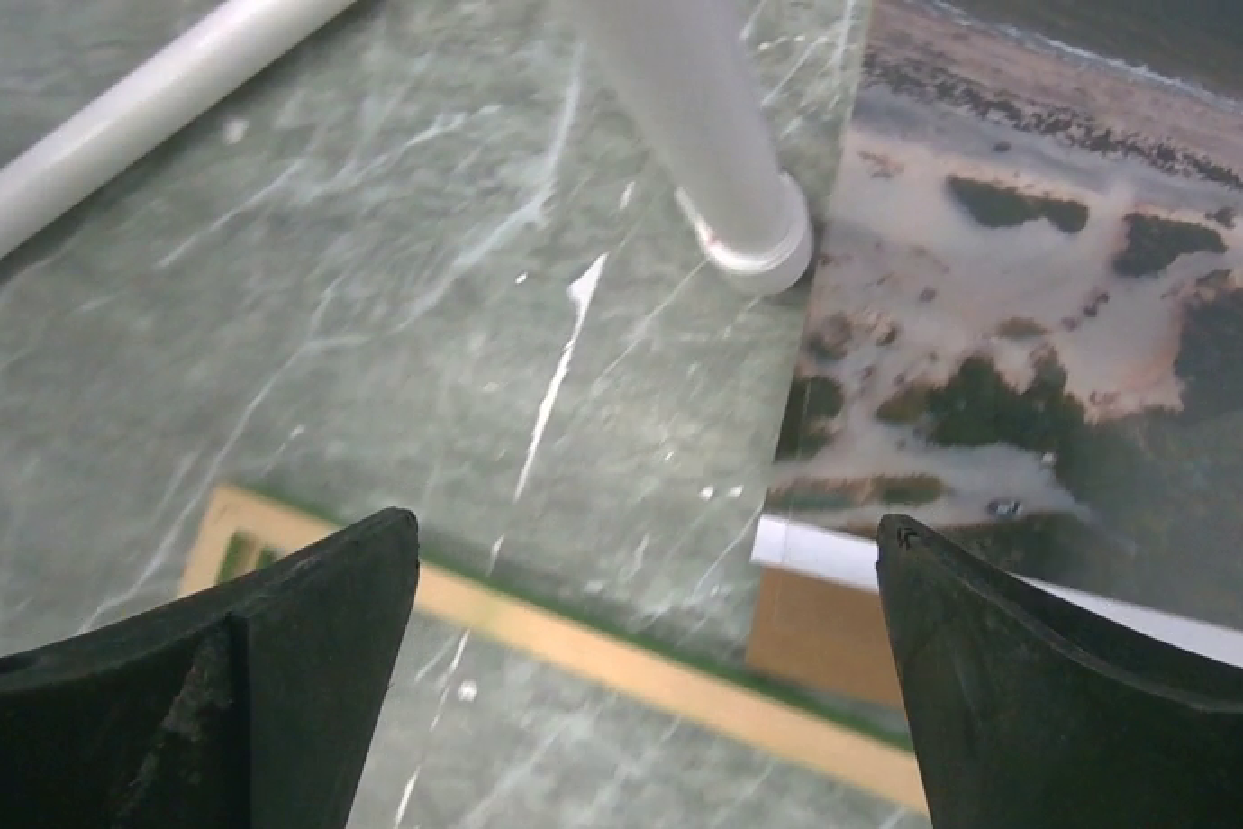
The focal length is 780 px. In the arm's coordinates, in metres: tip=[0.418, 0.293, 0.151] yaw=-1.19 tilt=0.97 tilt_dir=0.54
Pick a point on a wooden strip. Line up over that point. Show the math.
Wooden strip: pixel (561, 640)
Spot straight below the gripper: (745, 509)
Offset right in the picture ≈ -0.064 m
Offset up in the picture ≈ -0.047 m
Picture right, in the arm's axes = (cos(yaw), sin(yaw)) = (cos(-1.19), sin(-1.19)) = (0.372, -0.928)
Picture up, in the arm's axes = (-sin(yaw), cos(yaw)) = (0.928, 0.372)
Move = offset right × picture right + offset up × picture up = -0.064 × (0.372, -0.928) + (-0.047) × (0.928, 0.372) = (-0.067, 0.042) m
Goal = tip + move = (0.418, 0.293) + (-0.067, 0.042) = (0.351, 0.335) m
Length of the move = √((-0.067)² + 0.042²) = 0.079 m
Lined up to begin with (within 0.02 m)? 0.079 ≥ 0.02, so no
